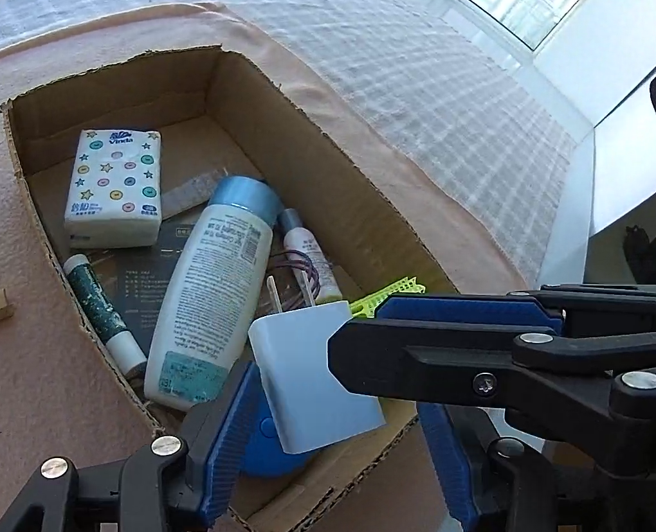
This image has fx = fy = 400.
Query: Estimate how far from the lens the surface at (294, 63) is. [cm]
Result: ~38.6 centimetres
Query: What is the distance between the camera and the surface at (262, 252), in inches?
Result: ~8.6 inches
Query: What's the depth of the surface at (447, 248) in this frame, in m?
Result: ~0.340 metres
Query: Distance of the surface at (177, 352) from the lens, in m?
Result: ~0.169 metres
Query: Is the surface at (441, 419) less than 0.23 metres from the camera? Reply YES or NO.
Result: YES
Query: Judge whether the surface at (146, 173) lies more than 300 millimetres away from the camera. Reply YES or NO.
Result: NO
